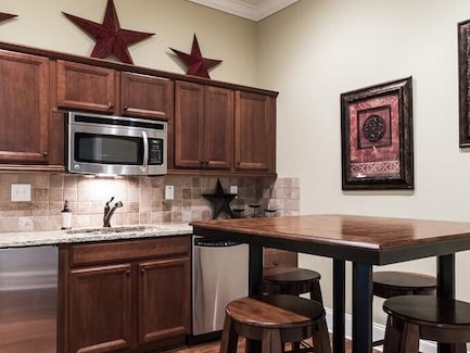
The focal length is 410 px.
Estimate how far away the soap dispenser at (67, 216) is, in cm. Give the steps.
Opposite edges: (66, 199), (66, 229)
Actual size ≈ 22.7 cm
Size in the image = 229 - 199 = 30 px
Distance from the camera = focal length * actual size / size in the image = 410 * 22.7 / 30 = 310.2 cm
